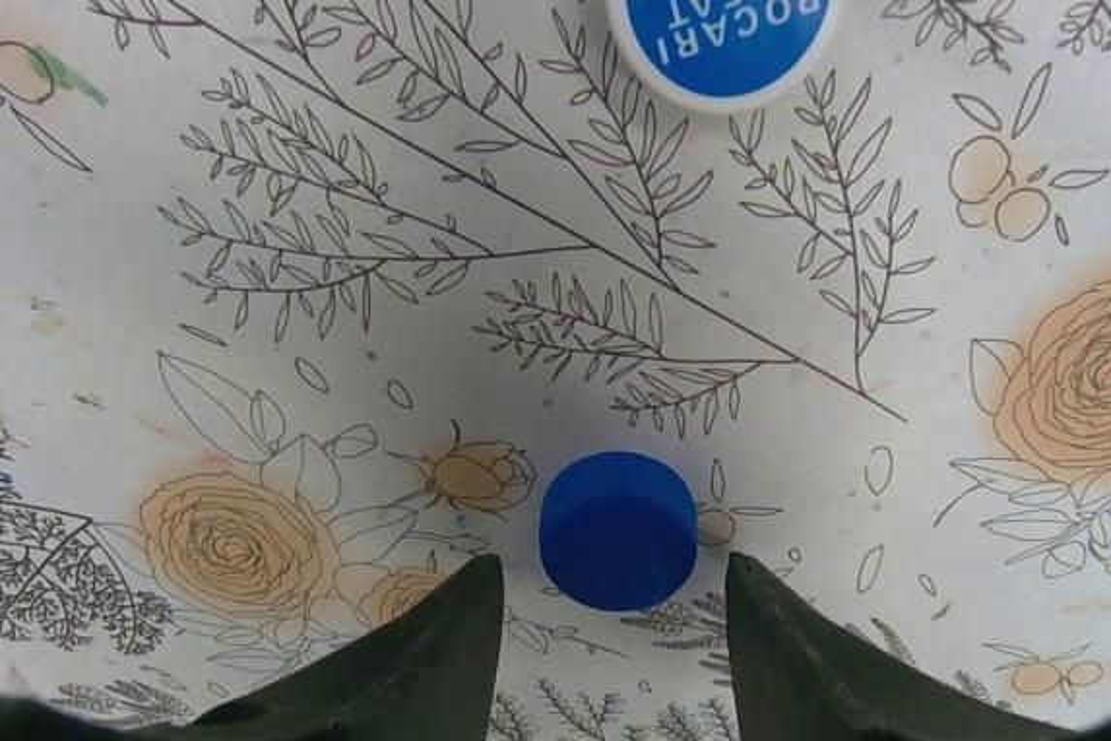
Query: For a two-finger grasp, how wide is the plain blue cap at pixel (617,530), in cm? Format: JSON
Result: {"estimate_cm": 2.8}
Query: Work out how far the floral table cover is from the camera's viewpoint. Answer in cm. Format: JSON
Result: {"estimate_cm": 11.9}
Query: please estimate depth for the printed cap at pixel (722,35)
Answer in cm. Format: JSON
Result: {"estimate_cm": 9.1}
